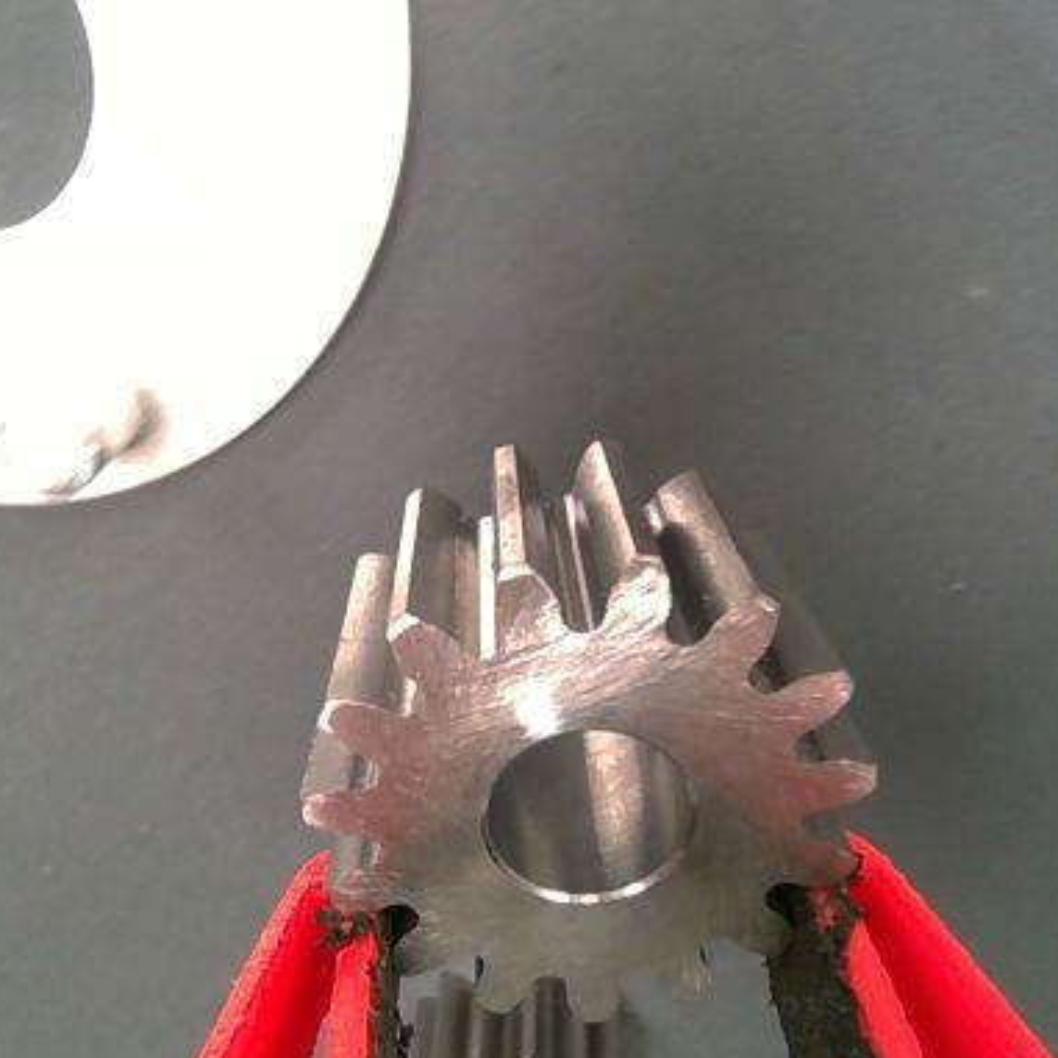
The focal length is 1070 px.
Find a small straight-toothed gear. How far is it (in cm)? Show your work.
Location: (501, 703)
Edges: (346, 907), (764, 594)
Size in pixels = √((764 - 346)² + (907 - 594)²) = 522 px
Actual size ≈ 3.9 cm
Distance = focal length × actual size / size in pixels = 1070 × 3.9 / 522 = 8.0 cm
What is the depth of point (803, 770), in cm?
7.5
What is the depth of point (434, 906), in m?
0.081
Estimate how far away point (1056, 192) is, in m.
0.157
